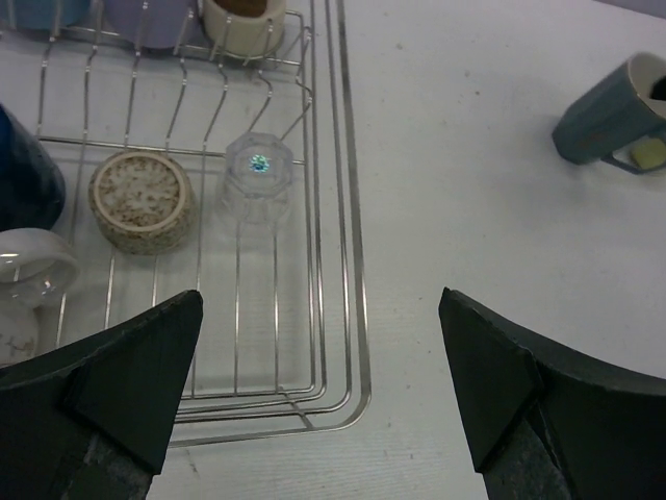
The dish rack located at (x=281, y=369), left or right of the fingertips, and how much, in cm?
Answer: 3.8 centimeters left
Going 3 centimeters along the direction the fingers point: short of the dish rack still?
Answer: yes
